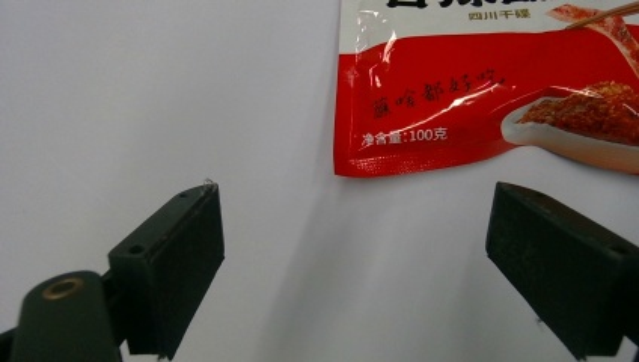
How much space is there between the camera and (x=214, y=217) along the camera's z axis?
0.093 m

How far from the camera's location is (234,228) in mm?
167

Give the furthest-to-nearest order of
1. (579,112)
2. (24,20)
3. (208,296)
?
1. (24,20)
2. (208,296)
3. (579,112)

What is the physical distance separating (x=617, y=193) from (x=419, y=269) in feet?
0.300

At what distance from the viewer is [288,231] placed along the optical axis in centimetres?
16.3

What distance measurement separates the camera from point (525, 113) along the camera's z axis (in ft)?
0.449

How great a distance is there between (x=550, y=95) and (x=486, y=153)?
0.033m

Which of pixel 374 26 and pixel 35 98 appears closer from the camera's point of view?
pixel 374 26

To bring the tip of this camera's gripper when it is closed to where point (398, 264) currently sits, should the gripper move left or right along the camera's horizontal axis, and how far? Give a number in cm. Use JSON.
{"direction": "right", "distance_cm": 2.7}

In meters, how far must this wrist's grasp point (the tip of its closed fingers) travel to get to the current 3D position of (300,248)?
0.056

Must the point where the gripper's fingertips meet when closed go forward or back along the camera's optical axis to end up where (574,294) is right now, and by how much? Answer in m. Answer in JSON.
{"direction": "back", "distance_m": 0.044}

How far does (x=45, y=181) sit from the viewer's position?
19.2 cm

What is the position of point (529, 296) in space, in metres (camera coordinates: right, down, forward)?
(0.053, 0.029, 0.083)

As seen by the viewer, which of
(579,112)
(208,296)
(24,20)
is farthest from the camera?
(24,20)

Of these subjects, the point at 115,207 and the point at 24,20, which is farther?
the point at 24,20

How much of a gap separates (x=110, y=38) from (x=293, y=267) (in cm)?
18.1

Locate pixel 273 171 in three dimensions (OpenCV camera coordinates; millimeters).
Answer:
(-24, -5, 169)

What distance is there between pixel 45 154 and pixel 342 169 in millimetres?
181

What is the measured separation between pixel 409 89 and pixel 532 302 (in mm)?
99

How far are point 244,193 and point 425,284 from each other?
98 millimetres

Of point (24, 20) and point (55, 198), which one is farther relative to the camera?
point (24, 20)

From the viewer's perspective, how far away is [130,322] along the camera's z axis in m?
0.066

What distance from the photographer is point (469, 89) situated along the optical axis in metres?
0.139

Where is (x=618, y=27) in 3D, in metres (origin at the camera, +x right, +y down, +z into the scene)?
(0.125, -0.064, 0.136)

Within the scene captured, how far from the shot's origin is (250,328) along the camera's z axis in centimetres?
15.8

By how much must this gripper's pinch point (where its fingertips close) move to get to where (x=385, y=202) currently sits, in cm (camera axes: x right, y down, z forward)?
(2.2, 0.3, 4.4)

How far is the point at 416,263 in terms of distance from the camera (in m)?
0.151
